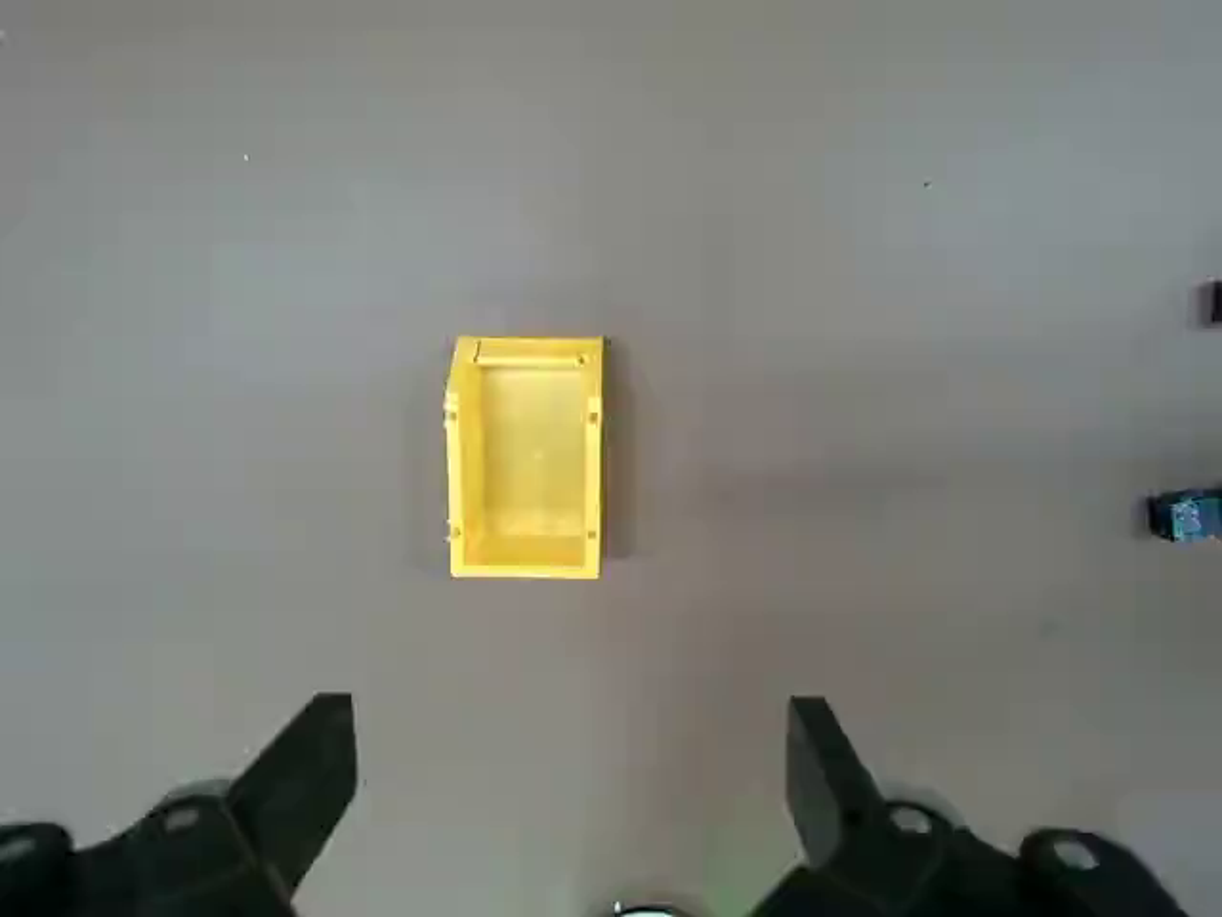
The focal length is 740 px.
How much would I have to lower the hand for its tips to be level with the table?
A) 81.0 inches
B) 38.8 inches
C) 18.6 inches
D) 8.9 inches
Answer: C
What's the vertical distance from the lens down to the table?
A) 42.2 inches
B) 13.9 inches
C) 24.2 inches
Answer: C
